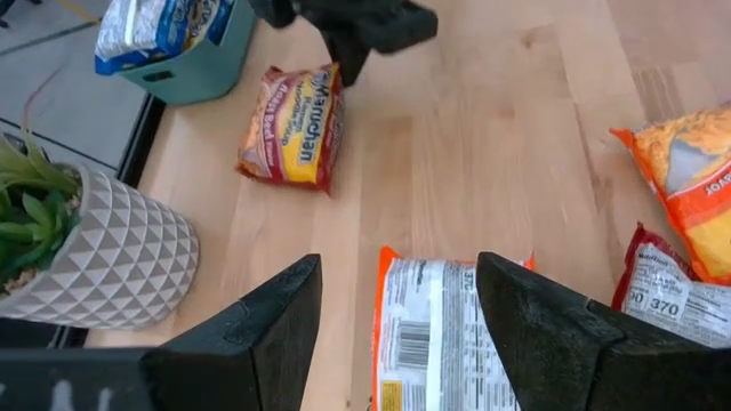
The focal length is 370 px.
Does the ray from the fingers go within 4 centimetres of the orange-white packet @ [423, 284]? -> no
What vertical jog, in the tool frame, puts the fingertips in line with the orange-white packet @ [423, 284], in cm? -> In the gripper's frame, the vertical correction needed to align with the orange-white packet @ [423, 284] is 8.1 centimetres down.
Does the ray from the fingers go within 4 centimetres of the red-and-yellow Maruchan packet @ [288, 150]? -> no
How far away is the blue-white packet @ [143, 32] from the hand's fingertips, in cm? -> My estimate: 42.5 centimetres.
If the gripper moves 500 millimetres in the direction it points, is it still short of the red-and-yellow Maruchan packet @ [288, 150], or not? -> no
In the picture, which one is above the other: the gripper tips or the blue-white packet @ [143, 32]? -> In the picture, the blue-white packet @ [143, 32] is above the gripper tips.
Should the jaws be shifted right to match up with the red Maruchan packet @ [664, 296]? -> yes
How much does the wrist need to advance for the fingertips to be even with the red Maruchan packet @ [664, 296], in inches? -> I'd say 3.0 inches.
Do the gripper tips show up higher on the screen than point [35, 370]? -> Yes.
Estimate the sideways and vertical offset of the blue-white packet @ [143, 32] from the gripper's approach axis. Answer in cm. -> In the gripper's frame, pointing the fingers straight at the blue-white packet @ [143, 32] calls for a shift of 24.9 centimetres to the left and 9.9 centimetres up.
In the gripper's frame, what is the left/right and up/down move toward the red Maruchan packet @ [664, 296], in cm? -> The gripper should go 15.1 centimetres to the right and 5.8 centimetres down.
